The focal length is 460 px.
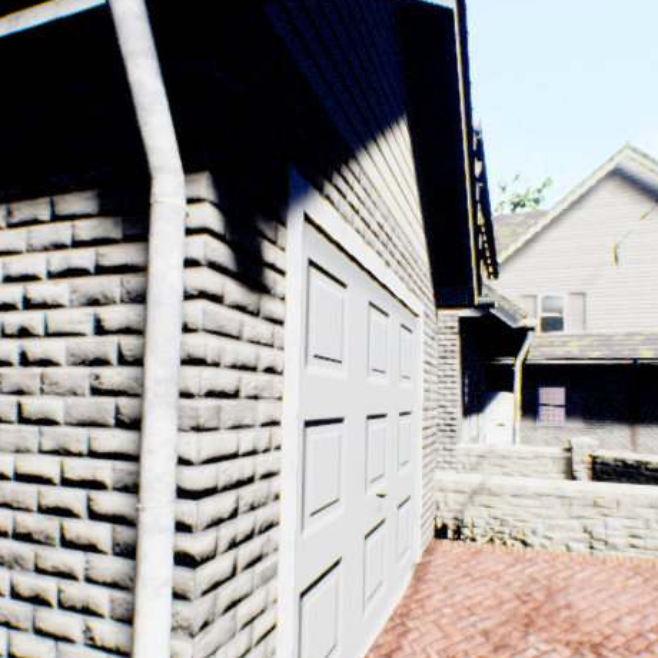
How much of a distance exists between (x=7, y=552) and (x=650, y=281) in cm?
1941

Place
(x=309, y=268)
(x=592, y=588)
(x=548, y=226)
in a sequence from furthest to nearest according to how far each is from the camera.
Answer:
(x=548, y=226) > (x=592, y=588) > (x=309, y=268)

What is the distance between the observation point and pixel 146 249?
1.81 metres

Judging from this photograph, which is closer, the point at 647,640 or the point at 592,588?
the point at 647,640

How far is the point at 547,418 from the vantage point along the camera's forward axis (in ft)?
66.0

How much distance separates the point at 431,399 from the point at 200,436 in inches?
185

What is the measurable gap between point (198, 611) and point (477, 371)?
12.6 meters

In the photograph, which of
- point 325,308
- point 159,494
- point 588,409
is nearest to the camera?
point 159,494

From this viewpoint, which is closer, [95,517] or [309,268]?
[95,517]

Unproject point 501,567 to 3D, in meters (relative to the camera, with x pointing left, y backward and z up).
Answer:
(-2.08, -5.08, -2.89)

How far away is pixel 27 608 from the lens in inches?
70.6

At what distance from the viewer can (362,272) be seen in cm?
354

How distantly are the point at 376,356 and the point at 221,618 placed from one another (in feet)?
8.13

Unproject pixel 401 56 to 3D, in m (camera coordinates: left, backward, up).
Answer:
(-0.72, -4.68, 2.57)

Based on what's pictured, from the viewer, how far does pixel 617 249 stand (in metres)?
16.7

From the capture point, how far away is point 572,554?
5.19m

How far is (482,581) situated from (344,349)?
359 cm

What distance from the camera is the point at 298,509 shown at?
238 cm

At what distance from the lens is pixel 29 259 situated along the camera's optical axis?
2047mm

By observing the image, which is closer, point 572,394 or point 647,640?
point 647,640

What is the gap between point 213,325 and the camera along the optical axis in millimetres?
1723

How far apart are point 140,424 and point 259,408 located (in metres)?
0.47

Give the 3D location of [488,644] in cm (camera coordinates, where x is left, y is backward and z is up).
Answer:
(-142, -369, -282)
